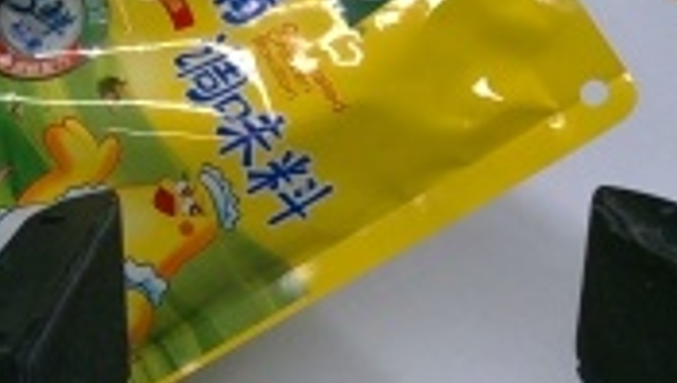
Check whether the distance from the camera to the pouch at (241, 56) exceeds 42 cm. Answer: no
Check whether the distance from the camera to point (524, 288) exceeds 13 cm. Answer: yes
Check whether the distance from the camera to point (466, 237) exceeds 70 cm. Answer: no
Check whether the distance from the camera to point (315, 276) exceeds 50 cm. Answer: no
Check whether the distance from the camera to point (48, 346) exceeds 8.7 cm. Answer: no
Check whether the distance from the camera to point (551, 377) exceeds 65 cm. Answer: no
